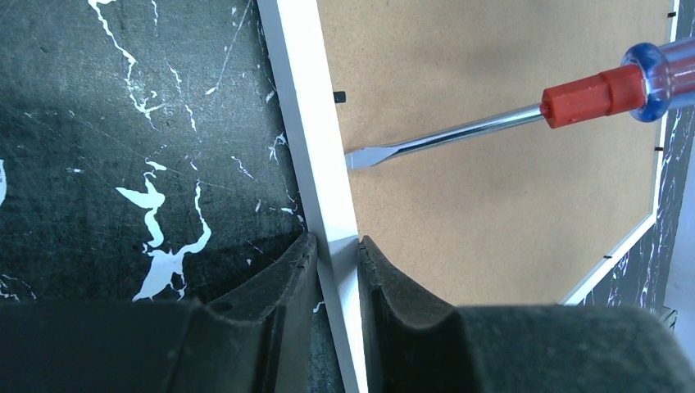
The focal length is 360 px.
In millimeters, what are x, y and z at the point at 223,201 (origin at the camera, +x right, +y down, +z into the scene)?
(-42, 0, 127)

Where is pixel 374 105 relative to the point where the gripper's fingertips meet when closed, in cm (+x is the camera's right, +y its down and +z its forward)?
(1.7, -5.8, 0.0)

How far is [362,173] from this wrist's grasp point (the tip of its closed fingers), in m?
0.031

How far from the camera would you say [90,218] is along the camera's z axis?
0.105 meters

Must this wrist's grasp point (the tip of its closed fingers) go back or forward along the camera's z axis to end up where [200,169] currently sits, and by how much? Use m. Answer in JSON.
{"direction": "back", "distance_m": 0.028}

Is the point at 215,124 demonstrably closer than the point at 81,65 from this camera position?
No

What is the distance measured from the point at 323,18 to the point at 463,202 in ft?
0.396

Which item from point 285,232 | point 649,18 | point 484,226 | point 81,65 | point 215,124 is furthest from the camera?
point 649,18

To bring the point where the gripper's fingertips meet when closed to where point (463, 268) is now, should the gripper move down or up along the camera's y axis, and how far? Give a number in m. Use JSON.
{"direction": "down", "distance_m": 0.023}

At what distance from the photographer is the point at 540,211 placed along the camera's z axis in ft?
0.822

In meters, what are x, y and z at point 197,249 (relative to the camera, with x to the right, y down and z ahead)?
(-0.050, 0.017, 0.125)

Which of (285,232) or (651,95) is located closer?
(651,95)

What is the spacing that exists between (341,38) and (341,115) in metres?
0.029

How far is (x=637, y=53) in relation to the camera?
0.105m

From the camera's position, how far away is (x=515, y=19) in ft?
0.643

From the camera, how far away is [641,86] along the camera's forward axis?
103 mm

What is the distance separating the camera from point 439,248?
7.52 inches

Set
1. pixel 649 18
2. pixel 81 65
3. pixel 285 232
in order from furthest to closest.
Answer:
pixel 649 18 → pixel 285 232 → pixel 81 65

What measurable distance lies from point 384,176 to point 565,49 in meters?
0.175

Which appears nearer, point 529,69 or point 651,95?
point 651,95

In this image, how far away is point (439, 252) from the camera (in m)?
0.191

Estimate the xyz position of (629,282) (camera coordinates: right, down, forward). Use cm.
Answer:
(36.4, 10.5, 44.1)

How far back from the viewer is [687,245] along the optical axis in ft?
1.877

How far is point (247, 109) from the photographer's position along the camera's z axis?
0.127 m

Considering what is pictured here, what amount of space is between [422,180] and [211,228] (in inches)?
3.97

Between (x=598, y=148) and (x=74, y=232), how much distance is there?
0.353 m
